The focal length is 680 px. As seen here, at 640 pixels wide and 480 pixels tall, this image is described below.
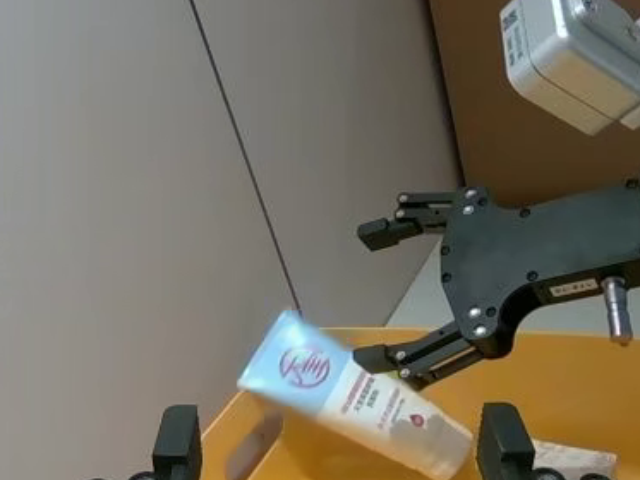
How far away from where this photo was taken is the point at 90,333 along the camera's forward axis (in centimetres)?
40.6

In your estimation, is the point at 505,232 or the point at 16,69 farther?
the point at 16,69

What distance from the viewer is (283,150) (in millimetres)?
603

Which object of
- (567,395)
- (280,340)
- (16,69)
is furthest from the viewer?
(280,340)

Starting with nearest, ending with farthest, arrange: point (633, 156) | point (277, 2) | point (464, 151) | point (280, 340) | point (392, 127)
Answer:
1. point (280, 340)
2. point (277, 2)
3. point (392, 127)
4. point (633, 156)
5. point (464, 151)

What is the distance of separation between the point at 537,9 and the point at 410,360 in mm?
177

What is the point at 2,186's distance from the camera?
36.3cm

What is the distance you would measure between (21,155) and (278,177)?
0.253 metres

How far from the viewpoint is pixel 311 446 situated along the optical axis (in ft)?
1.817

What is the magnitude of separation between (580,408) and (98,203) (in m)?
0.356

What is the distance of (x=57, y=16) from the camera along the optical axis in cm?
40.2

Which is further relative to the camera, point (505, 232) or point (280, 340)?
point (280, 340)

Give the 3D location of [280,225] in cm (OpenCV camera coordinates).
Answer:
(-3.4, -1.2, 59.2)

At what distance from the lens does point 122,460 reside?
0.420 m

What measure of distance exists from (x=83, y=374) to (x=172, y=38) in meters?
0.241

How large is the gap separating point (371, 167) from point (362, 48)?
0.125m

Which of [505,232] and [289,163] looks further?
[289,163]

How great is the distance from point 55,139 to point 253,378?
8.79 inches

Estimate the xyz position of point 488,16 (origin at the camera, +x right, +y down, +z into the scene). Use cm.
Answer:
(20.7, -27.4, 85.8)

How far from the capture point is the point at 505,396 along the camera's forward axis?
0.499 m

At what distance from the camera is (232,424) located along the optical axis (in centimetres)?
48.6

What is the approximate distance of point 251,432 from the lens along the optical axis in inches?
20.20

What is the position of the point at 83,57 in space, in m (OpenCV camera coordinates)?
(-0.143, -0.110, 0.416)
